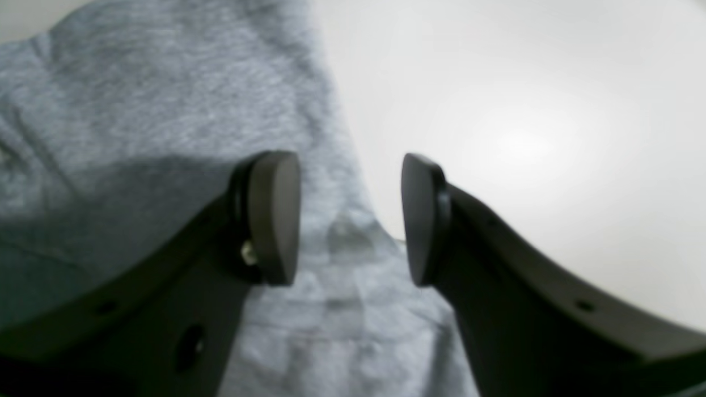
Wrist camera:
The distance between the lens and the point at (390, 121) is 17.0 centimeters.
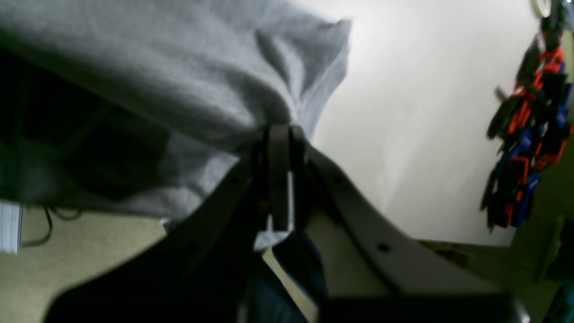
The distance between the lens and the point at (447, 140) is 40.7 centimeters.
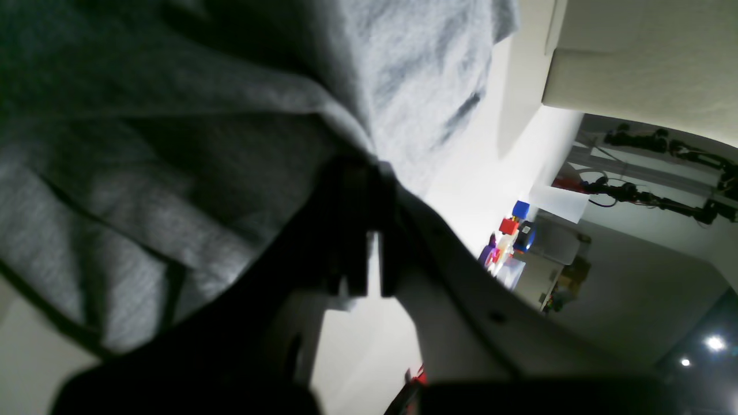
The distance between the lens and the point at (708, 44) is 39.4 centimeters.
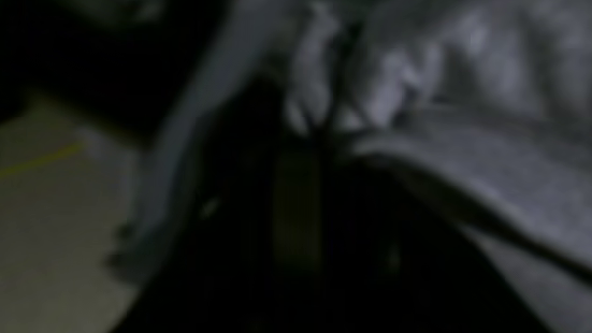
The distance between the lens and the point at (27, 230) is 120.5 centimeters.
